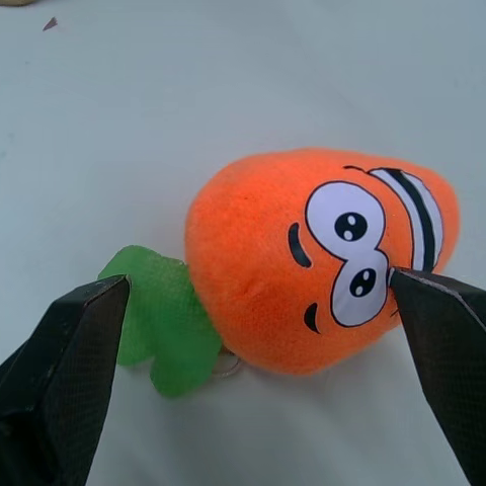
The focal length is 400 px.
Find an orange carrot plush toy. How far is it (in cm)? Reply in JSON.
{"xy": [299, 233], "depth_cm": 10.1}
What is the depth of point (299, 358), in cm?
10.9
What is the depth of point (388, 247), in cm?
10.8
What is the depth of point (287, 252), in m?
0.099
